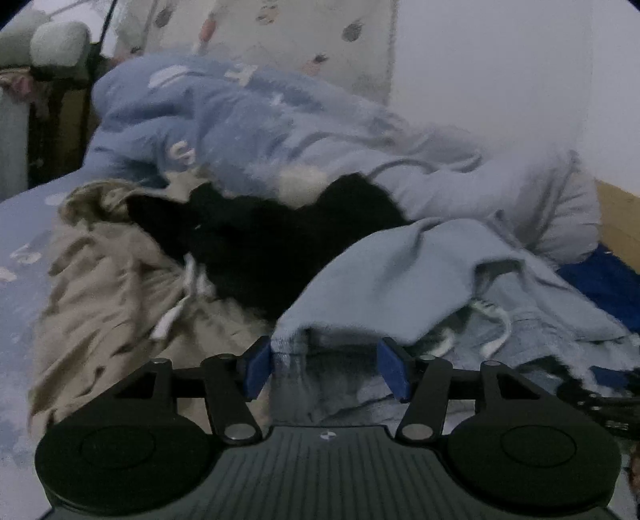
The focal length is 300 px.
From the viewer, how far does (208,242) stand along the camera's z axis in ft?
0.81

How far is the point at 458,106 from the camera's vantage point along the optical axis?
968 millimetres

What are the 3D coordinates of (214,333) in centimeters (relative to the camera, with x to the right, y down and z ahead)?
(-8.4, 4.2, 20.8)

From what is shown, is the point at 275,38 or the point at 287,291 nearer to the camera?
the point at 287,291

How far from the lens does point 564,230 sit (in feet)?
2.16

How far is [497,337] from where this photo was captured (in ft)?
0.79

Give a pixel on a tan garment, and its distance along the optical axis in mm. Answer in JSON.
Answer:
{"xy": [104, 288], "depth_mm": 198}

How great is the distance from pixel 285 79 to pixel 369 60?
0.48m

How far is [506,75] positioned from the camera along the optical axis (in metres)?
0.89

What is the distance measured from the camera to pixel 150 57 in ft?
1.64

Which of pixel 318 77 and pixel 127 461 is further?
pixel 318 77

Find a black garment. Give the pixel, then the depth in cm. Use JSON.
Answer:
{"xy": [260, 240], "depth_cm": 25.6}

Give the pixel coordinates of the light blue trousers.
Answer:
(404, 276)

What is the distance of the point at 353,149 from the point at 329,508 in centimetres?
57.9

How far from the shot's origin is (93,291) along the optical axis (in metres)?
0.20

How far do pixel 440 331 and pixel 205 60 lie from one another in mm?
779

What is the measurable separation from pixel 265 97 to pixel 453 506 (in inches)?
30.04

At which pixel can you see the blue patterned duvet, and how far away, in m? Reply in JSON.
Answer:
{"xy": [224, 132], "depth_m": 0.463}

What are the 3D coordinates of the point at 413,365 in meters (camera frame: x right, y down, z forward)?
(0.031, 0.032, 0.101)

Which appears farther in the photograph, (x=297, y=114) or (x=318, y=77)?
(x=318, y=77)

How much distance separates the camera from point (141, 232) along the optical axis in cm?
25.4
